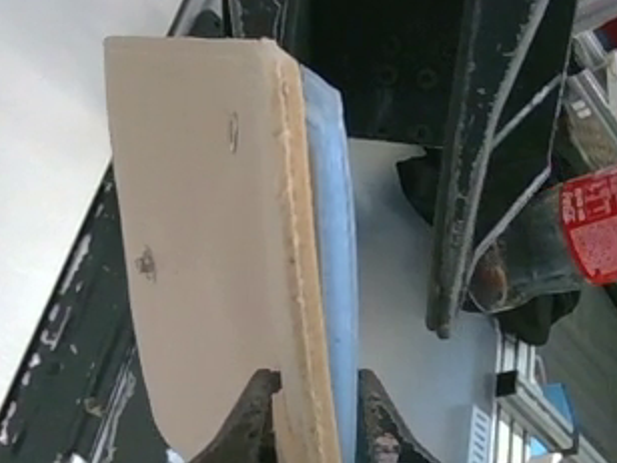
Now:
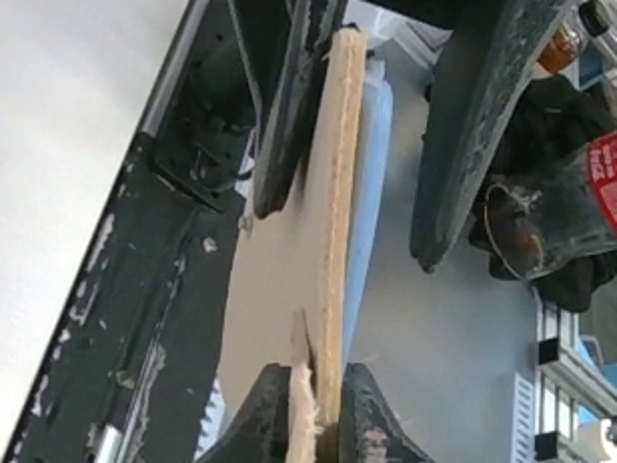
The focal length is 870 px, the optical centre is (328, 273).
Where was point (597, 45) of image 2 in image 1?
[569, 81]
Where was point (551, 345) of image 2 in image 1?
[509, 378]
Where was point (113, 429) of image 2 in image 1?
[79, 459]
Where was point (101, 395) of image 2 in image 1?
[68, 423]
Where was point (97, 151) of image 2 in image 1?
[75, 169]
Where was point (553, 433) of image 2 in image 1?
out of view
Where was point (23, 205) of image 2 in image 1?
out of view
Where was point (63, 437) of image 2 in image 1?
out of view
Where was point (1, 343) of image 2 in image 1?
out of view
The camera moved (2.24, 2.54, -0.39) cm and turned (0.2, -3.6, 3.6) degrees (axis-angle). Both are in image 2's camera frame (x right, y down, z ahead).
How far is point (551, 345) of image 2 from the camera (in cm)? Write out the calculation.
In image 1: (509, 378)
Lens distortion: small
With the camera's turn undone = (509, 378) rotated by (-0.2, 3.6, -3.6) degrees = (573, 369)
Parallax in y = 369 - 345 = 24 px
Pixels from centre = 369 - 273 = 96 px
Depth = (focal length * move down - pixels from centre * move ahead) / parallax = (870 * 2.54 - 96 * (-0.39)) / 24 = (2209.8 - (-37.44)) / 24 = 2247.24 / 24 = 93.6 cm
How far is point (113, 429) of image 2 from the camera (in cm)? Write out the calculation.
In image 1: (79, 459)
Lens distortion: small
With the camera's turn undone = (79, 459) rotated by (-0.2, 3.6, -3.6) degrees = (149, 473)
Parallax in y = 473 - 429 = 44 px
Pixels from centre = 473 - 273 = 200 px
Depth = (focal length * move down - pixels from centre * move ahead) / parallax = (870 * 2.54 - 200 * (-0.39)) / 44 = (2209.8 - (-78)) / 44 = 2287.8 / 44 = 52.0 cm
